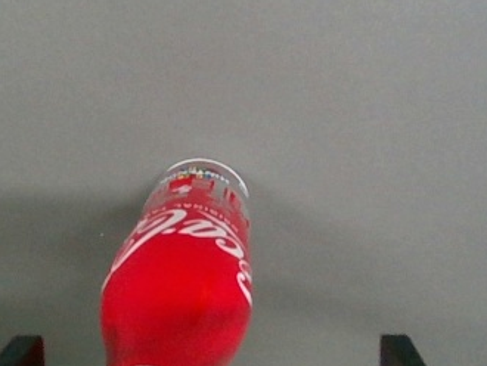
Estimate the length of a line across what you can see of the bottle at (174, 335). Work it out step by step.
Real size ≈ 3.7 cm
Edge pixels: (101, 324), (238, 346)
Size in the image = √((238 - 101)² + (346 - 324)²) = 139 px
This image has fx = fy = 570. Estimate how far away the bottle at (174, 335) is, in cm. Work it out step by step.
Distance = focal length × real size / size in the image = 570 × 3.7 / 139 = 15.2 cm
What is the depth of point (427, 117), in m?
0.293
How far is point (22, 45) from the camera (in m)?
0.279
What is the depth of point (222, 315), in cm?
15.2
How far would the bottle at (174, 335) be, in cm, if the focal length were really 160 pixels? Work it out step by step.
Distance = focal length × real size / size in the image = 160 × 3.7 / 139 = 4.3 cm
